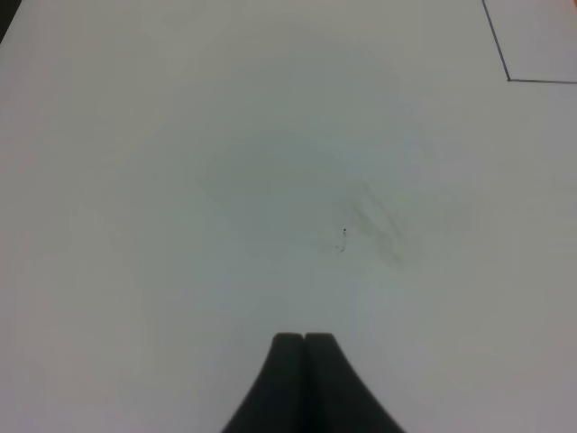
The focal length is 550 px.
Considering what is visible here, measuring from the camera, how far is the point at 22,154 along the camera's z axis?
44.3cm

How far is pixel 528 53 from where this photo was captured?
52.1cm

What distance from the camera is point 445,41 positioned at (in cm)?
52.9

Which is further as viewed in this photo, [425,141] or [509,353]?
[425,141]

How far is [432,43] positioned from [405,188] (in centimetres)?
17.6

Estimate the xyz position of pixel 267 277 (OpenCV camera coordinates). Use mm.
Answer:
(-14, 45, 389)

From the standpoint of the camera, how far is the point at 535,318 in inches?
14.81

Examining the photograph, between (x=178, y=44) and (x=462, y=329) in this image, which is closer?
(x=462, y=329)

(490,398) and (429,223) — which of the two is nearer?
(490,398)

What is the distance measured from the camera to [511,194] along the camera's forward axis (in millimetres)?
432

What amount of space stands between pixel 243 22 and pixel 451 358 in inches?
14.48

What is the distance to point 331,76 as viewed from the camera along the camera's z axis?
0.501 m

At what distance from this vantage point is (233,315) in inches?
14.69

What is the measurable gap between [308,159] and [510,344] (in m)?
0.202

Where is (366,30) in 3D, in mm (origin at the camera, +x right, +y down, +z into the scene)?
(77, -178, 538)

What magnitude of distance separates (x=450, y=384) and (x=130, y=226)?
248 millimetres

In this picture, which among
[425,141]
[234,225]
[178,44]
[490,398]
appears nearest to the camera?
[490,398]

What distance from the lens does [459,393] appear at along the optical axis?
1.142ft

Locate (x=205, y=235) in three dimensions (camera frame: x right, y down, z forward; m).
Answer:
(-0.061, 0.017, 0.406)

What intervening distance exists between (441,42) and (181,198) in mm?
293

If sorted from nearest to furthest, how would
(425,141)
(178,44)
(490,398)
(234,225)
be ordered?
(490,398), (234,225), (425,141), (178,44)

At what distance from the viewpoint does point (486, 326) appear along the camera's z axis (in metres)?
0.373

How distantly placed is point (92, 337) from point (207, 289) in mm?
80
